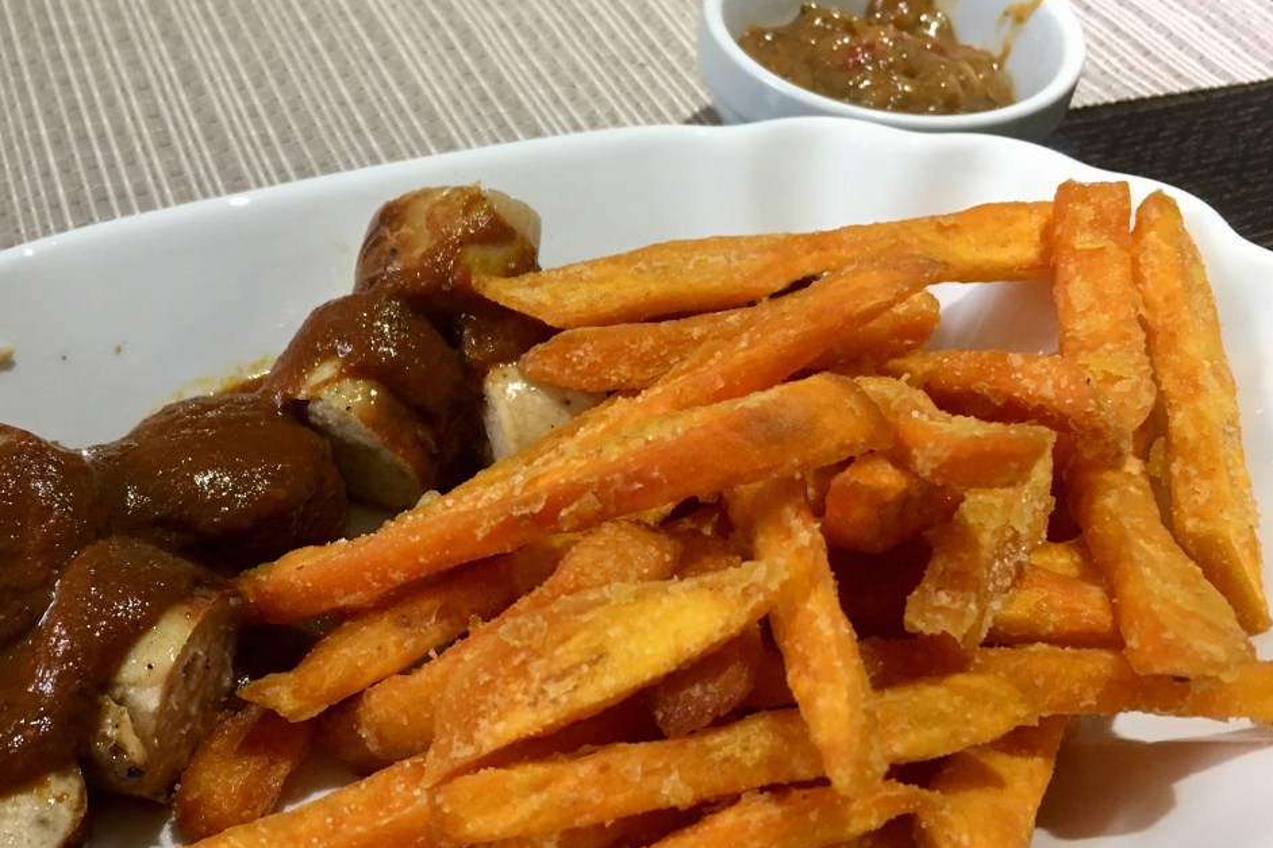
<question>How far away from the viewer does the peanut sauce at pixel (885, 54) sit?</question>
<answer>It's 28.7 centimetres away.</answer>
